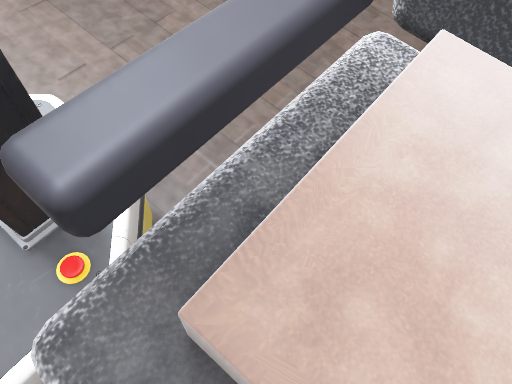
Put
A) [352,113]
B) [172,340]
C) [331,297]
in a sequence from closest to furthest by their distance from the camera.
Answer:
1. [331,297]
2. [172,340]
3. [352,113]

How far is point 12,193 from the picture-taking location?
1.520ft

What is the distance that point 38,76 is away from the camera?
103.0 centimetres

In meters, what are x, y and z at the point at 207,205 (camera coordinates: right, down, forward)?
(-0.042, 0.012, 0.317)

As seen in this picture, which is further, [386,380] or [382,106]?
[382,106]

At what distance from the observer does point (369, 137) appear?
269 millimetres

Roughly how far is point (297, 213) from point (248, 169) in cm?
11.6

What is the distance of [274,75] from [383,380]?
8.52 inches

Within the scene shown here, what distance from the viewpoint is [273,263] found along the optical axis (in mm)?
216

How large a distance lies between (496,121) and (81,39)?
1.171m

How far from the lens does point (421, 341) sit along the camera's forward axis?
0.203 meters

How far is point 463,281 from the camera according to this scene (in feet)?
0.730

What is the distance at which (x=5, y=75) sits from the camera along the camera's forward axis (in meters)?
0.362

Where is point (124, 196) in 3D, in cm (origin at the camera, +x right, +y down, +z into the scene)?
(-7.9, 0.3, 21.9)

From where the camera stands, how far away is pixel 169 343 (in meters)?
0.262

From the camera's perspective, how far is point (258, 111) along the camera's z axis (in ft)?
3.442

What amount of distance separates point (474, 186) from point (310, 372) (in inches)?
6.80

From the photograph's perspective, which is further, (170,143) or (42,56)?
(42,56)

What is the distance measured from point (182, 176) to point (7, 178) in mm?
495

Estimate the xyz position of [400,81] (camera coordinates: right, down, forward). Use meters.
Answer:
(0.119, -0.091, 0.301)

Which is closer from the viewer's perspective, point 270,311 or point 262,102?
point 270,311

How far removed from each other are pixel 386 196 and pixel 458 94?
0.126 m

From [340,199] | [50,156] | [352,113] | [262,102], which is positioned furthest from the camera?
[262,102]
